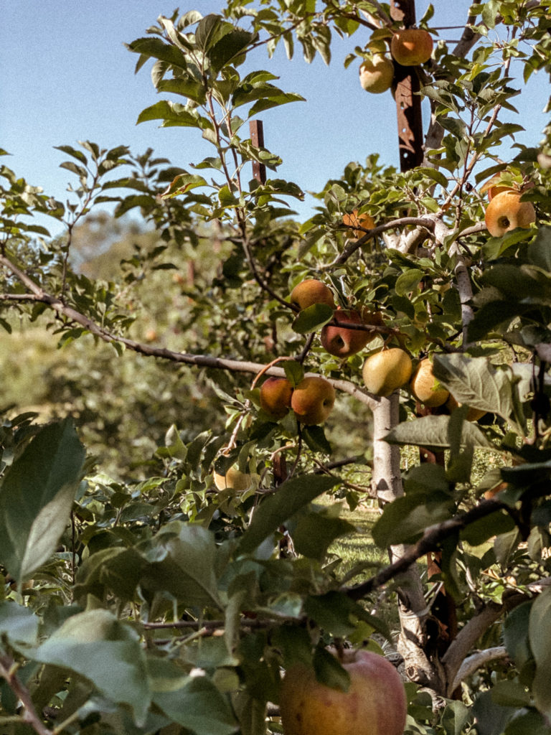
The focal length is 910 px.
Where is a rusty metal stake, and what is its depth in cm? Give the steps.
Position in the image: (257, 144)
Opposite edges: (255, 120), (261, 183)
Apparent size = √((261 - 255)² + (183 - 120)²) = 63 px
Real size ≈ 12.5 cm
Distance from the camera = focal length · real size / apparent size = 910 · 12.5 / 63 = 180.6 cm
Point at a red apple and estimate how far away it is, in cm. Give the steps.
Position in the image: (344, 336)
Opposite edges: (327, 350), (362, 319)
Apparent size = √((362 - 327)² + (350 - 319)²) = 47 px
Real size ≈ 6.7 cm
Distance from the camera = focal length · real size / apparent size = 910 · 6.7 / 47 = 129.7 cm
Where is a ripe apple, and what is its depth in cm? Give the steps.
Position in the image: (509, 213)
Opposite edges: (485, 221), (532, 205)
Apparent size = √((532 - 485)² + (221 - 205)²) = 50 px
Real size ≈ 6.4 cm
Distance from the camera = focal length · real size / apparent size = 910 · 6.4 / 50 = 116.5 cm
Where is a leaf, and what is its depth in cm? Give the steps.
Position in the image: (102, 657)
Opposite edges: (61, 625), (149, 695)
Apparent size = √((149 - 61)² + (695 - 625)²) = 112 px
Real size ≈ 7.8 cm
Distance from the camera = focal length · real size / apparent size = 910 · 7.8 / 112 = 63.4 cm
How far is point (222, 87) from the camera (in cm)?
114.8
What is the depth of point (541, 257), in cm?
75.8
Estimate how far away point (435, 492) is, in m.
0.744
